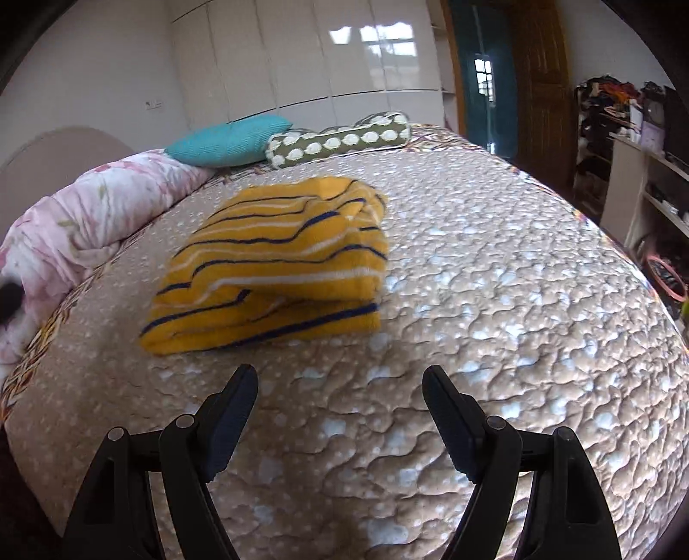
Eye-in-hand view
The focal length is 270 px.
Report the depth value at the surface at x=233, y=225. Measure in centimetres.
About 23.0 centimetres
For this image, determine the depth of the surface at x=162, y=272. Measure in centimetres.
About 31.4 centimetres
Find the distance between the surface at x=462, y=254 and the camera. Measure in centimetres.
About 22.1 centimetres
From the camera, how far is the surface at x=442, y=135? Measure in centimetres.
About 76.5 centimetres
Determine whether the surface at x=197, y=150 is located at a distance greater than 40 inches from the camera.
No
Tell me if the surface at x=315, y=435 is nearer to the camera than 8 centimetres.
No
